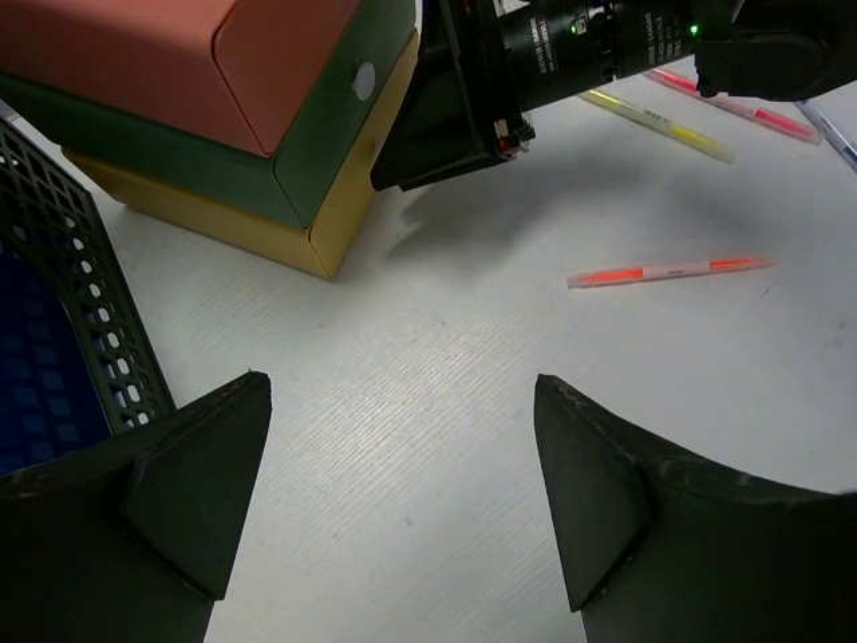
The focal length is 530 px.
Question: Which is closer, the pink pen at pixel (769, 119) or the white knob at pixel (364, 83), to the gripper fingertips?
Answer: The white knob

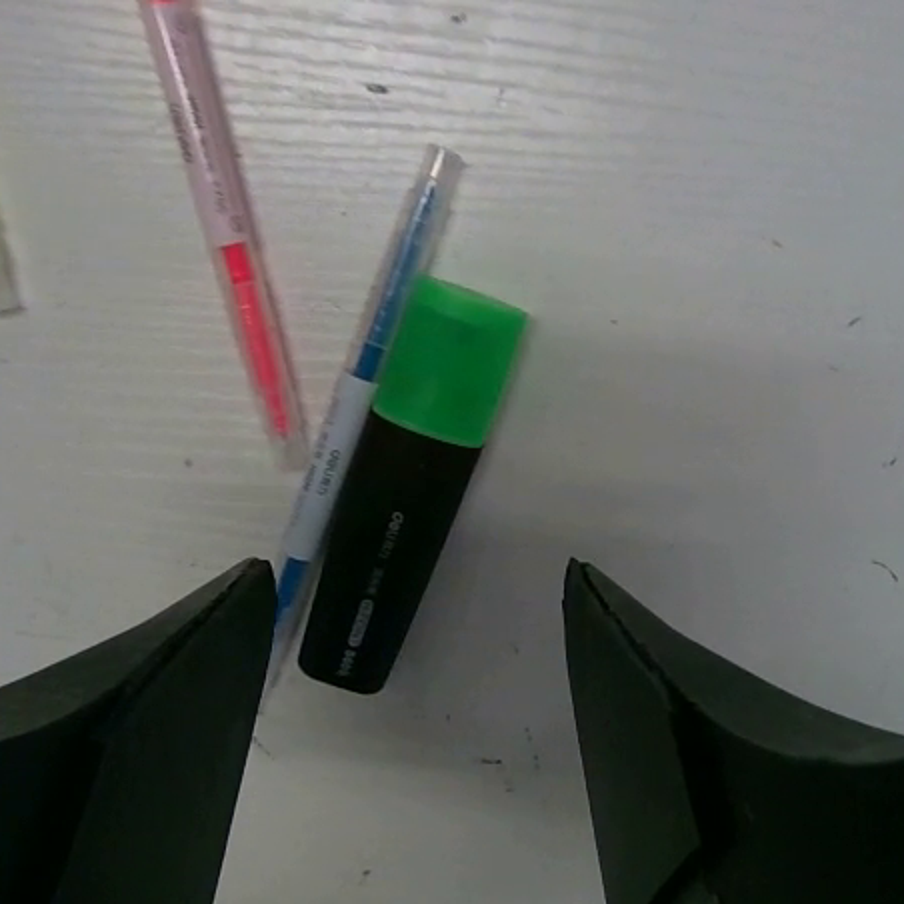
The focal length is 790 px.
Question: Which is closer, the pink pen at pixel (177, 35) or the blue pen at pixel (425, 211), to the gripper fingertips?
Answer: The blue pen

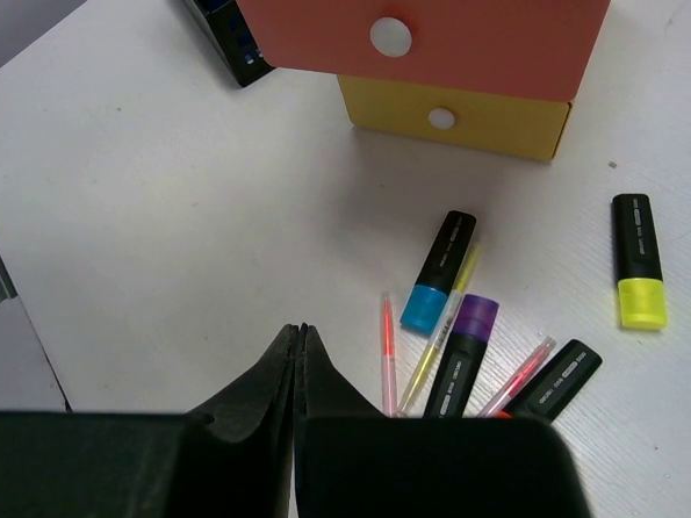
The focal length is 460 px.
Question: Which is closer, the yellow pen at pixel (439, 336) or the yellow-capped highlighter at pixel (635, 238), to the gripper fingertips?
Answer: The yellow pen

